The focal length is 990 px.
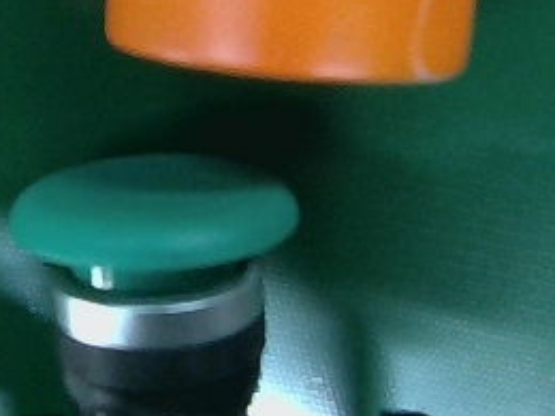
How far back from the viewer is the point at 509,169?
0.157 metres

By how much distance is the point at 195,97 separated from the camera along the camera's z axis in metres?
0.143

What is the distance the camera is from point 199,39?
4.20 inches

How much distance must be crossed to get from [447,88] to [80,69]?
54mm

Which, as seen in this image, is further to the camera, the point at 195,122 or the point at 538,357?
the point at 538,357

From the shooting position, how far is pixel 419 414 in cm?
16.1

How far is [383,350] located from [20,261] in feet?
0.190

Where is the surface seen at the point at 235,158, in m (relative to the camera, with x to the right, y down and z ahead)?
(-0.006, -0.007, 0.147)

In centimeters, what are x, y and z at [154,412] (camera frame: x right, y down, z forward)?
(-1.5, 2.5, 12.5)

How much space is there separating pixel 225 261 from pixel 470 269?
0.051m

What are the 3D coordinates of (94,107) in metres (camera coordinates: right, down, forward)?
(-0.026, -0.014, 0.141)

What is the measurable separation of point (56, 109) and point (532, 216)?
0.245 ft

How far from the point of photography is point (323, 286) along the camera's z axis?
155 millimetres

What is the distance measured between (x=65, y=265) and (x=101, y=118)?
0.028 metres

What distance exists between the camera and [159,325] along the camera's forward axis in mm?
121

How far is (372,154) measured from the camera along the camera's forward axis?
151 millimetres

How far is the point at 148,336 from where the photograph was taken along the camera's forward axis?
0.121 metres

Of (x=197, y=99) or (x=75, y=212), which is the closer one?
(x=75, y=212)

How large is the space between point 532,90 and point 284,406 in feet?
0.201

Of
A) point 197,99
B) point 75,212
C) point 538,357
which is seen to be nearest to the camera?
point 75,212

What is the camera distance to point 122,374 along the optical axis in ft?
0.403

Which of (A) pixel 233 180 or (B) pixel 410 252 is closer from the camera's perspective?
(A) pixel 233 180

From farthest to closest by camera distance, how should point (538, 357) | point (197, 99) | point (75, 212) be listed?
1. point (538, 357)
2. point (197, 99)
3. point (75, 212)
